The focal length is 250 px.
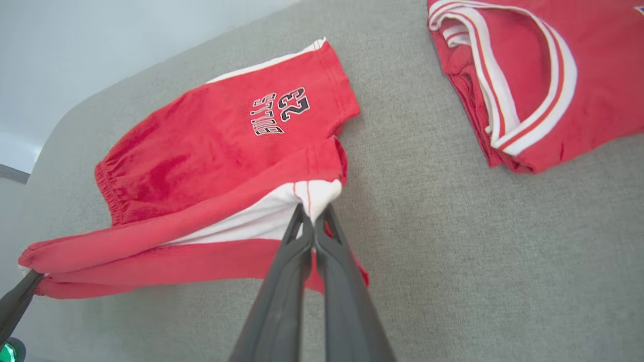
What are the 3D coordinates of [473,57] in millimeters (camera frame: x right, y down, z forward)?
(124, -115, 196)

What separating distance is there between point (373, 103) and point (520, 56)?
0.403ft

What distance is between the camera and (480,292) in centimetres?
17.2

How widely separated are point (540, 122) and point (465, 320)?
0.477 feet

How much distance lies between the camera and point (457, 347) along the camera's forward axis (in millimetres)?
168

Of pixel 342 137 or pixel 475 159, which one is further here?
pixel 342 137

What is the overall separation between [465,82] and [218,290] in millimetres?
296

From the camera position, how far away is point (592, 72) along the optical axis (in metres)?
0.16

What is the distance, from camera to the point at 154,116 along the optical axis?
287 mm

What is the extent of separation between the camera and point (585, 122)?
6.16 inches

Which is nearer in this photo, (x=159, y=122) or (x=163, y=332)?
(x=163, y=332)

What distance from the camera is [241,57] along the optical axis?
341 millimetres

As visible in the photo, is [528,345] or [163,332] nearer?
[528,345]

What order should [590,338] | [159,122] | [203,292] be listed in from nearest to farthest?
1. [590,338]
2. [203,292]
3. [159,122]

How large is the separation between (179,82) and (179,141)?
15.0cm

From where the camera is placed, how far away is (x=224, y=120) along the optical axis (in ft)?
0.88

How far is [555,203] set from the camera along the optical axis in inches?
6.78

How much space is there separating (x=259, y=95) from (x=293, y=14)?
17.8 cm

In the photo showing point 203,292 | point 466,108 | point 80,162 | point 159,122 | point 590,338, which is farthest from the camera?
point 80,162

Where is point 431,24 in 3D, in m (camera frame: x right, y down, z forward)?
(0.103, -0.163, 0.226)

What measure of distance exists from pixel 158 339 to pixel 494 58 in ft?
1.33

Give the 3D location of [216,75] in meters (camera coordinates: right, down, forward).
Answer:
(-0.147, -0.172, 0.341)

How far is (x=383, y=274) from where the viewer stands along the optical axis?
196mm
